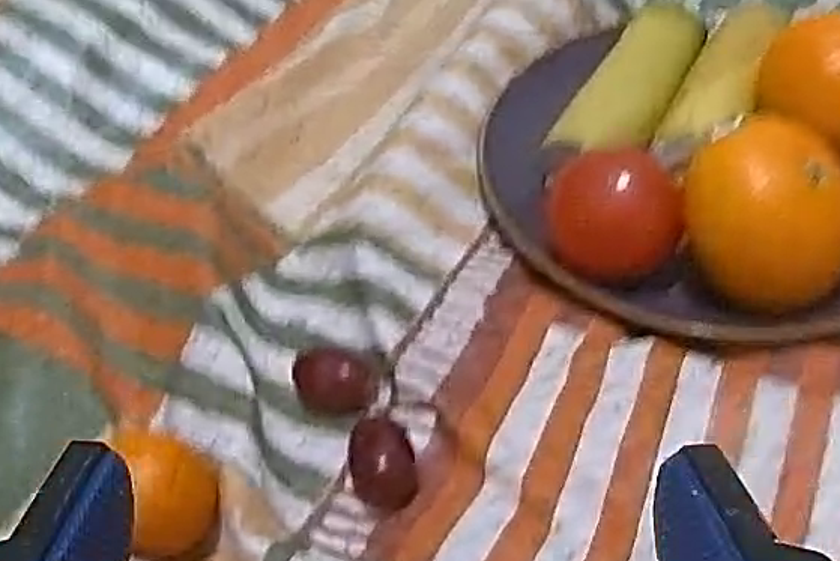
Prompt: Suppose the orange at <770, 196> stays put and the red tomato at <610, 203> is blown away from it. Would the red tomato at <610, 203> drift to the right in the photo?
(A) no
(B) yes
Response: A

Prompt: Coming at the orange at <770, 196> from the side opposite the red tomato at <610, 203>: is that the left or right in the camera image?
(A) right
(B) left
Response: A

